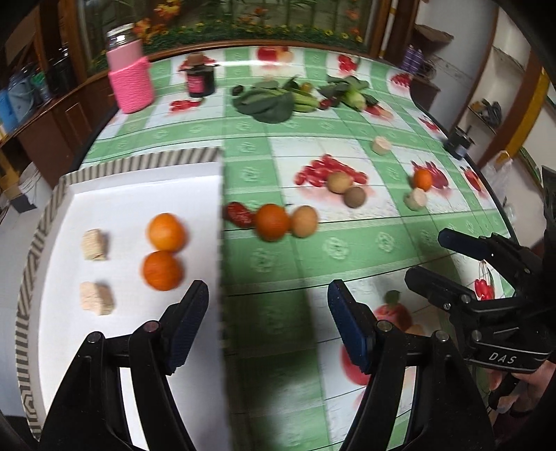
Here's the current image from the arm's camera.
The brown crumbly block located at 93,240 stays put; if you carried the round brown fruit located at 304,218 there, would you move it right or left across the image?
left
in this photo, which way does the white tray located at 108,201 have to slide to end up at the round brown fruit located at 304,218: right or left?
right
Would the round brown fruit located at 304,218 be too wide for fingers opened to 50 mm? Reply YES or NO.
NO
